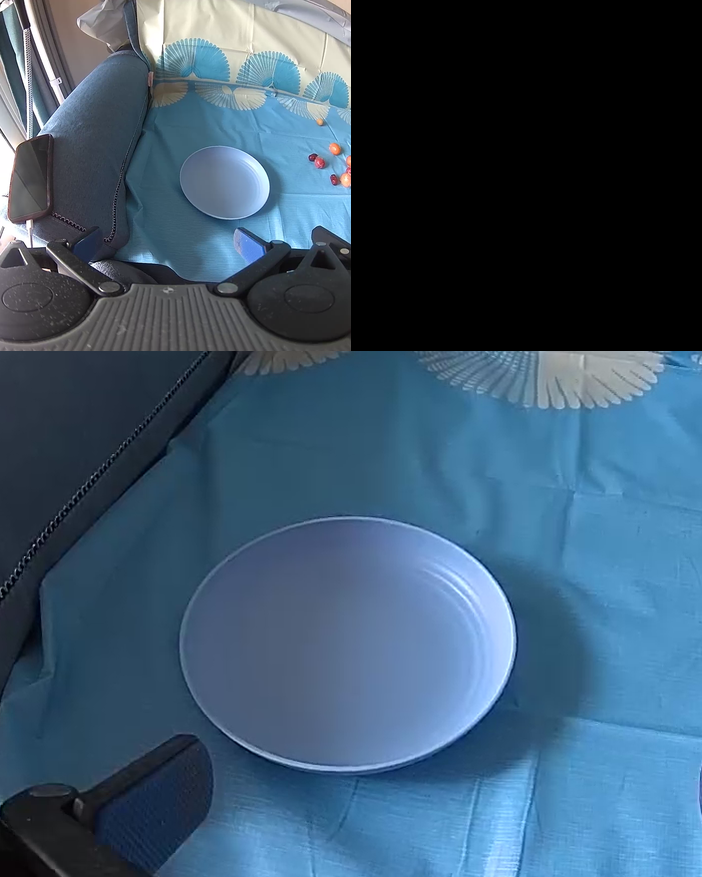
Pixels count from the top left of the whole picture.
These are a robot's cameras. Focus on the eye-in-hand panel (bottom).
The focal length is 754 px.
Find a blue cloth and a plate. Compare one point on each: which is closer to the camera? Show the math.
Blue cloth: at (613, 541), depth ≈ 54.3 cm
Plate: at (346, 641), depth ≈ 45.4 cm
Compare the depths: 45.4 < 54.3
Closer: plate
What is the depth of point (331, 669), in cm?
43.8
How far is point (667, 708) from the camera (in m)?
0.434
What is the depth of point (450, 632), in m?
0.461
